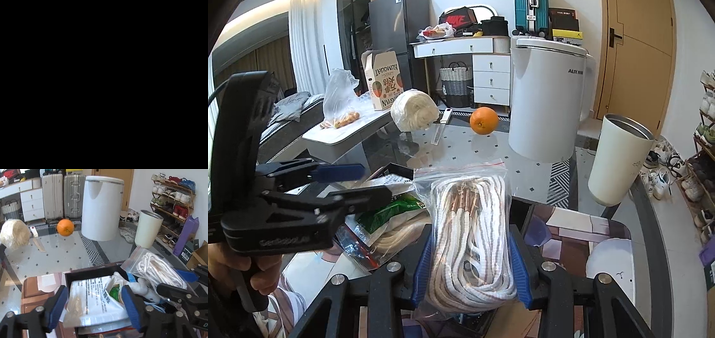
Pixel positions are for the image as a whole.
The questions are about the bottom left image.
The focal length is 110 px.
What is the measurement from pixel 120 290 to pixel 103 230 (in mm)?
262

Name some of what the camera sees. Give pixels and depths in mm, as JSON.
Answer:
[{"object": "white printed plastic packet", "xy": [94, 300], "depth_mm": 121}, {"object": "white appliance", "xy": [101, 208], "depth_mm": 327}, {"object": "cream tumbler", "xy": [148, 228], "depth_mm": 330}, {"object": "shoe rack", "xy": [174, 201], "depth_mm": 1149}]

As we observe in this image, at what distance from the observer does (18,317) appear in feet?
0.18

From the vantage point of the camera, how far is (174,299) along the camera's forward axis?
11.0 cm

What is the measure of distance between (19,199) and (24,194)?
18.1cm

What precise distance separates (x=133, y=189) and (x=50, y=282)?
8.324ft

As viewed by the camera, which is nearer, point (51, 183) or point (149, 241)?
point (149, 241)

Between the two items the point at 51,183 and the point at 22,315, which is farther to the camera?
the point at 51,183

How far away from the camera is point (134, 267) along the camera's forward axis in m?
0.14

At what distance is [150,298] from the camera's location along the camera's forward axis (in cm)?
17.3

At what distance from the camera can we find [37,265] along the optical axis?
10.10 inches

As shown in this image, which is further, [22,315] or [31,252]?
[31,252]

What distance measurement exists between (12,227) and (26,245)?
8.9 centimetres

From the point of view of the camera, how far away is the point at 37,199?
47.99 inches

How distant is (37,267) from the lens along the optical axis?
253mm

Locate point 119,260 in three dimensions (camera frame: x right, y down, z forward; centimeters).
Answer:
(4.7, 1.9, 32.1)

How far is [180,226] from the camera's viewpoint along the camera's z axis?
4.184ft

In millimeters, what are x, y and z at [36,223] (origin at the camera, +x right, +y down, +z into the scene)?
(-1058, -485, 1432)
